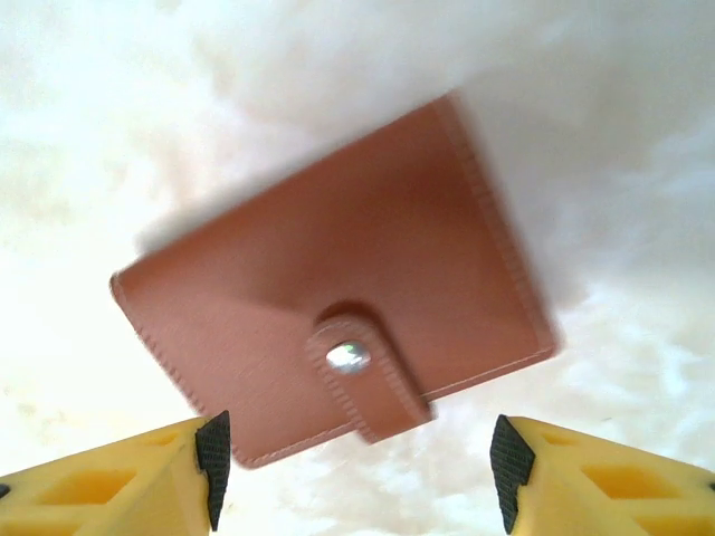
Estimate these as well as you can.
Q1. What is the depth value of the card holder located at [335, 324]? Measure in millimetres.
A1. around 116 mm

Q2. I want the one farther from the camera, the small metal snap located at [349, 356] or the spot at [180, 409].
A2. the spot at [180, 409]

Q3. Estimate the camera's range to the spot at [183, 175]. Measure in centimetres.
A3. around 12.4 cm

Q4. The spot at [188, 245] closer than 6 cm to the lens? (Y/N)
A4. N

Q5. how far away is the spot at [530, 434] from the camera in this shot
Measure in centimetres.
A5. around 7.9 cm

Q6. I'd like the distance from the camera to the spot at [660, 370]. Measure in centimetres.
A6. around 13.5 cm

